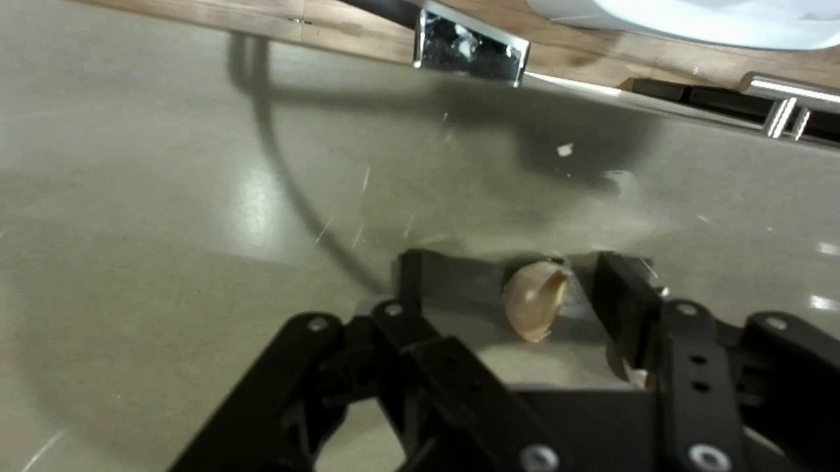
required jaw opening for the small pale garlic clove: 0.02 metres
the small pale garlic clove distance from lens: 0.16 metres
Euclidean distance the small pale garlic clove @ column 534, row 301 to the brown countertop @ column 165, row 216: 0.13 metres
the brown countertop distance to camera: 0.17 metres
